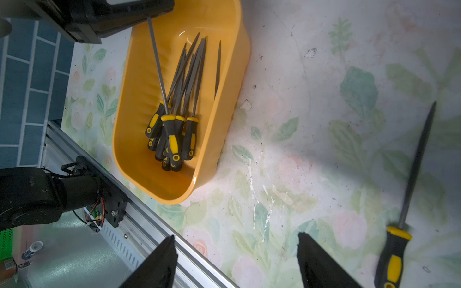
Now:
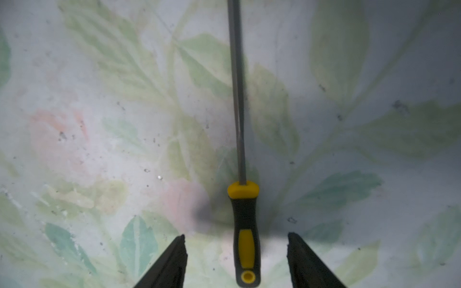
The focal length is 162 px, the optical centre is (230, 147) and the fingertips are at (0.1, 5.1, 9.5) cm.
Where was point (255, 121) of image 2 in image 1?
[416, 198]
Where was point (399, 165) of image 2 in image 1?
out of view
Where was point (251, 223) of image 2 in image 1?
[401, 254]
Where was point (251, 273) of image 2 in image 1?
[392, 285]
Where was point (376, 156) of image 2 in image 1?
out of view
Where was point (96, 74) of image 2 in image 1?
[331, 149]
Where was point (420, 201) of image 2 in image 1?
out of view
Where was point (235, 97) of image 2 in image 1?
[408, 183]
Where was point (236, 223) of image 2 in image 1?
[388, 249]
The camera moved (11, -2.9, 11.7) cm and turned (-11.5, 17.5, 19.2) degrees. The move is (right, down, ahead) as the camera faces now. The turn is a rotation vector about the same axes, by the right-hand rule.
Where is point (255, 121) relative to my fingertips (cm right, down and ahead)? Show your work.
Same point in image 1: (416, 198)
Lens distortion: small
With the camera's turn undone = (416, 198) rotated by (11.5, -17.5, -19.2) degrees = (329, 115)
Shift in x = 329 - 255 = 74 px
Pixels from centre = 329 - 230 = 99 px
Depth = (focal length · move right - pixels from centre · move ahead) / shift = (162 · 11 - 99 · 11.7) / 74 = (1782 - 1158.3) / 74 = 623.7 / 74 = 8.4 cm
Right of the camera = (x - centre x) · depth / focal length = (255 - 230) · 8.4 / 162 = 1.3 cm
Down from the camera = (y - centre y) · depth / focal length = (121 - 147) · 8.4 / 162 = -1.3 cm
From the fingertips = (right, down, depth) - fingertips = (1.3, -1.3, 8.4) - (0.1, 5.1, 9.5) = (1.2, -6.4, -1.1) cm
Would closing now pinch that exact spot? no
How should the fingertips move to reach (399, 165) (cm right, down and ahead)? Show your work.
Same point in image 1: out of view, so can't triangulate
Depth ≈ 8.8 cm
Right of the camera = (x - centre x) · depth / focal length = (399 - 230) · 8.8 / 162 = 9.2 cm
Down from the camera = (y - centre y) · depth / focal length = (165 - 147) · 8.8 / 162 = 1.0 cm
From the fingertips = (right, down, depth) - fingertips = (9.2, 1.0, 8.8) - (0.1, 5.1, 9.5) = (9.1, -4.1, -0.7) cm
Would closing now pinch that exact spot? no
